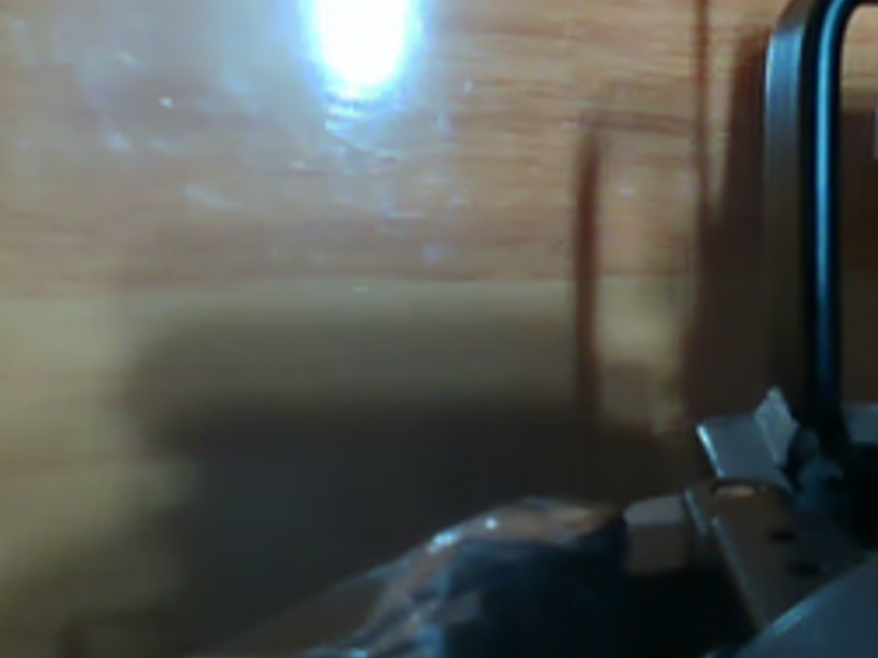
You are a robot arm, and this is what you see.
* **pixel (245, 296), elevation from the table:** 0 centimetres
